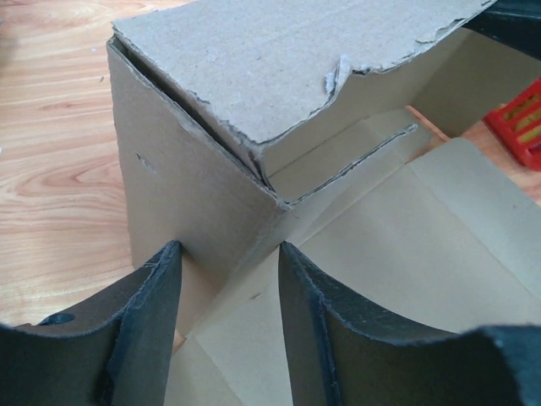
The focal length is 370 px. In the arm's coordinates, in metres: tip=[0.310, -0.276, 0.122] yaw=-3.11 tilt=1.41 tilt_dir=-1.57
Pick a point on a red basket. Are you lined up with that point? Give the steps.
Red basket: at (538, 123)
Spot straight below the gripper: (228, 249)
Offset right in the image ≈ 0.315 m
Offset up in the image ≈ 0.185 m
Image right, in the arm's axes = (cos(yaw), sin(yaw)) = (cos(-3.11), sin(-3.11)) = (-1.000, -0.032)
Image up, in the arm's axes = (-sin(yaw), cos(yaw)) = (0.032, -1.000)
Move = offset right × image right + offset up × image up = 0.315 × (-1.000, -0.032) + 0.185 × (0.032, -1.000) = (-0.309, -0.195) m
Target = tip + move = (0.310, -0.276) + (-0.309, -0.195) = (0.001, -0.471) m
Length of the move = √((-0.309)² + (-0.195)²) = 0.365 m
Lined up (within 0.02 m)? 0.365 ≥ 0.02, so no
